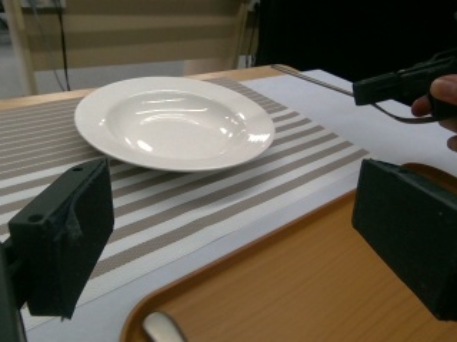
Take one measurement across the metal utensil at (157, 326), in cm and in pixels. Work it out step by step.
Real size ≈ 2.1 cm
Endpoints: (142, 326), (179, 326)
Size in the image = 179 - 142 = 37 px
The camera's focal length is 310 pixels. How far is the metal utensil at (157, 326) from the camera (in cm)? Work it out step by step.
Distance = focal length · real size / size in the image = 310 · 2.1 / 37 = 17.6 cm
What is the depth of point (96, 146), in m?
0.271
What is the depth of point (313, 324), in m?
0.193
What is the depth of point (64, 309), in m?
0.069
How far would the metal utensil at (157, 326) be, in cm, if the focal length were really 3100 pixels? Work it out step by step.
Distance = focal length · real size / size in the image = 3100 · 2.1 / 37 = 175.9 cm
